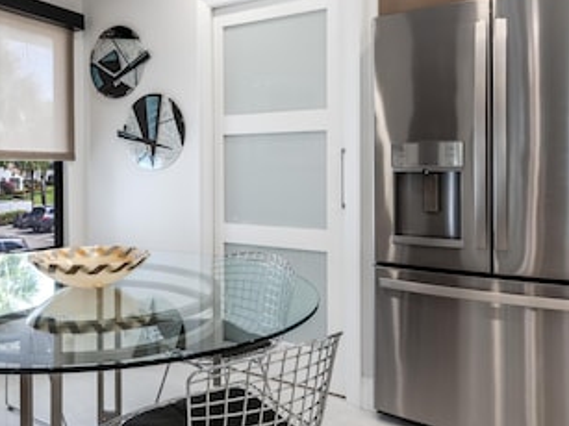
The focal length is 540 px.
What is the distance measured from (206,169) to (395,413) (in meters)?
1.62

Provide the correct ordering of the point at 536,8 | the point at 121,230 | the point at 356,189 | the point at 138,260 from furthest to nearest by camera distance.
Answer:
1. the point at 121,230
2. the point at 356,189
3. the point at 536,8
4. the point at 138,260

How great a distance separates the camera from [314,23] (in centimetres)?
299

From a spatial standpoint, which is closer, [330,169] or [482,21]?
[482,21]

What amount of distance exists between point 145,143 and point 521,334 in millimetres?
2252

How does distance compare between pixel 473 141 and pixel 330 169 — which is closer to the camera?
pixel 473 141

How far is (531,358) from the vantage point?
8.15ft

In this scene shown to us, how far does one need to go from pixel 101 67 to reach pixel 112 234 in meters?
1.16

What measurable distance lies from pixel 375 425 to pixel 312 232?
3.22 feet

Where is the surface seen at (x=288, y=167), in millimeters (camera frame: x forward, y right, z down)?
(3138, -1, -265)

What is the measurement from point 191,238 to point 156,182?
439mm

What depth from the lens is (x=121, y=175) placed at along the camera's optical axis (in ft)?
11.6

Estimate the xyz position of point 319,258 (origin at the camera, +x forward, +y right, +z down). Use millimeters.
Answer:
(3103, 164, 241)

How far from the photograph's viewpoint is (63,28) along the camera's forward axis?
3402mm

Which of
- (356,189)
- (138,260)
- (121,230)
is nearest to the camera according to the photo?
(138,260)

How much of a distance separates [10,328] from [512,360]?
1999 mm

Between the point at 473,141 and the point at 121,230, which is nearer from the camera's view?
the point at 473,141

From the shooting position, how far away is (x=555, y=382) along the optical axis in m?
2.46

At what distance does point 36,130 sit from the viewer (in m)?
3.23

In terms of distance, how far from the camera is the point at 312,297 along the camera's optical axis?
1959 mm

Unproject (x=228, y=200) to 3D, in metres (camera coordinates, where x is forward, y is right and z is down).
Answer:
(3.34, -0.36, -0.08)

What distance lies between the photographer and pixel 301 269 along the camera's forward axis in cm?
315

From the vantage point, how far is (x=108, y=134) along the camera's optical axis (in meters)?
3.55
